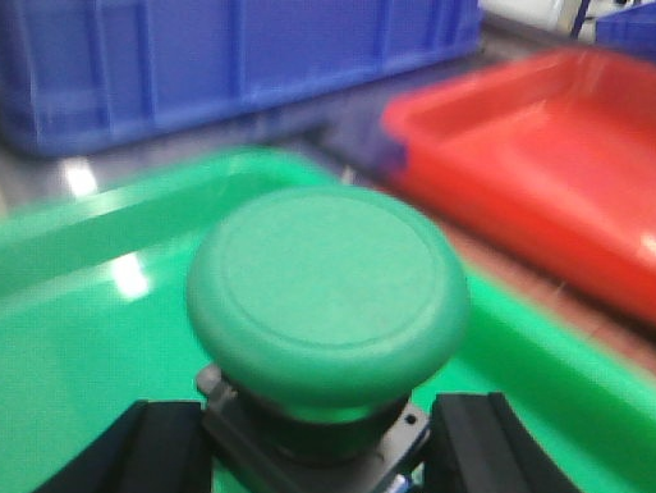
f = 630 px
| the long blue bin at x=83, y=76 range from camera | 35 cm. |
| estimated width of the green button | 4 cm. |
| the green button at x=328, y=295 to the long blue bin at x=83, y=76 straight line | 32 cm. |
